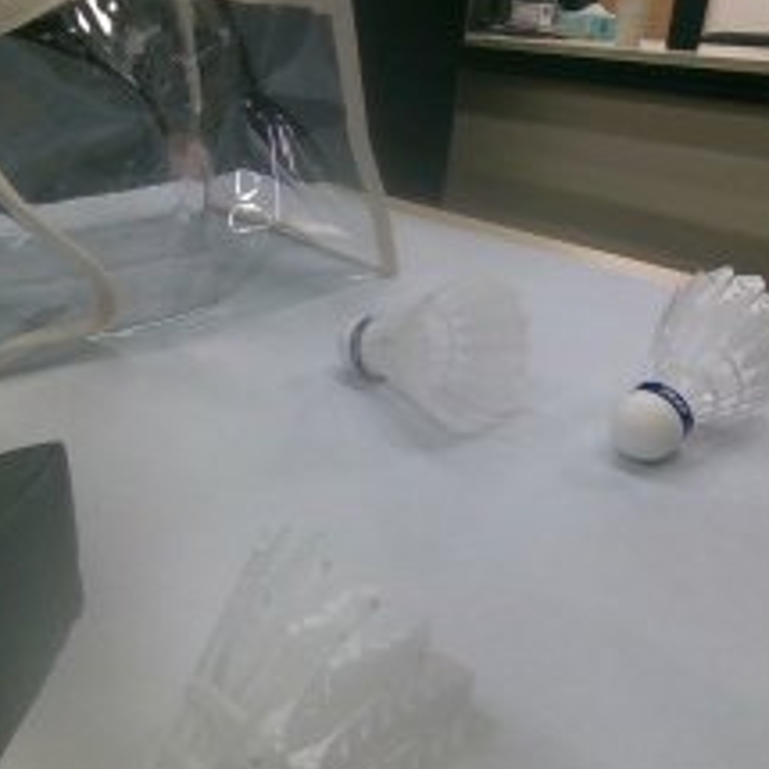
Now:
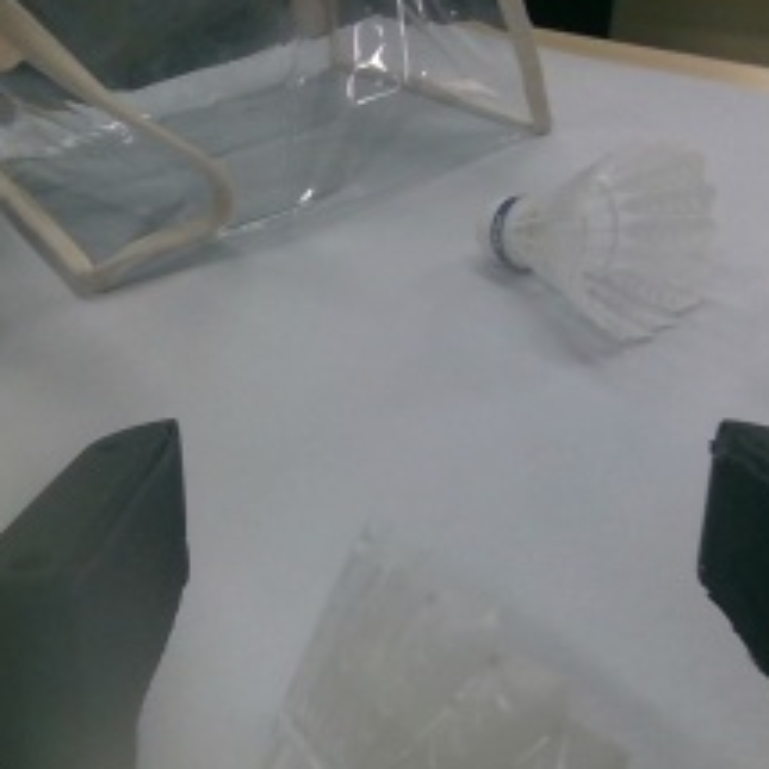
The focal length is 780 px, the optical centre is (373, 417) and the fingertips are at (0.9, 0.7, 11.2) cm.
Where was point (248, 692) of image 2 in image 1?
[148, 693]
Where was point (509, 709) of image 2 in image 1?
[386, 642]
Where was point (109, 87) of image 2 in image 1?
[23, 198]
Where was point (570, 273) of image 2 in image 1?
[417, 379]
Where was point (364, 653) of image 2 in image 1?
[269, 615]
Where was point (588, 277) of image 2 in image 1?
[431, 385]
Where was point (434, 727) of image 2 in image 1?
[328, 661]
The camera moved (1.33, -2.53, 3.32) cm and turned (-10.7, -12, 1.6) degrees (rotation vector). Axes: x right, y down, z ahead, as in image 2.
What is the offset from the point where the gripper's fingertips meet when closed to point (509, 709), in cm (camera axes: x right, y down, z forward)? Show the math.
Same point in image 1: (386, 642)
Lens distortion: small
Without the rotation = (386, 642) rotated by (10.7, 12, -1.6) degrees = (554, 491)
Parallax in y = 491 - 709 = -218 px
Pixels from centre = 491 - 417 = 74 px
Depth = (focal length × move down - pixels from centre × move ahead) / parallax = (780 × (-2.53) - 74 × 3.32) / (-218) = (-1973.4 - 245.68) / (-218) = -2219.08 / (-218) = 10.2 cm
Right of the camera = (x - centre x) × depth / focal length = (509 - 373) × 10.2 / 780 = 1.8 cm
Down from the camera = (y - centre y) × depth / focal length = (709 - 417) × 10.2 / 780 = 3.8 cm
Offset = (right, down, depth) - fingertips = (1.8, 3.8, 10.2) - (0.9, 0.7, 11.2) = (0.9, 3.1, -1.0) cm
Between the fingers? no
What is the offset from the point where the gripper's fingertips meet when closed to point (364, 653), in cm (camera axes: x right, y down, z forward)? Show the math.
Same point in image 1: (269, 615)
Lens distortion: small
Without the rotation = (269, 615) rotated by (10.7, 12, -1.6) degrees = (438, 465)
Parallax in y = 465 - 653 = -188 px
Pixels from centre = 465 - 417 = 48 px
Depth = (focal length × move down - pixels from centre × move ahead) / parallax = (780 × (-2.53) - 48 × 3.32) / (-188) = (-1973.4 - 159.36) / (-188) = -2132.76 / (-188) = 11.3 cm
Right of the camera = (x - centre x) × depth / focal length = (364 - 373) × 11.3 / 780 = -0.1 cm
Down from the camera = (y - centre y) × depth / focal length = (653 - 417) × 11.3 / 780 = 3.4 cm
Offset = (right, down, depth) - fingertips = (-0.1, 3.4, 11.3) - (0.9, 0.7, 11.2) = (-1.0, 2.7, 0.1) cm
Between the fingers? no
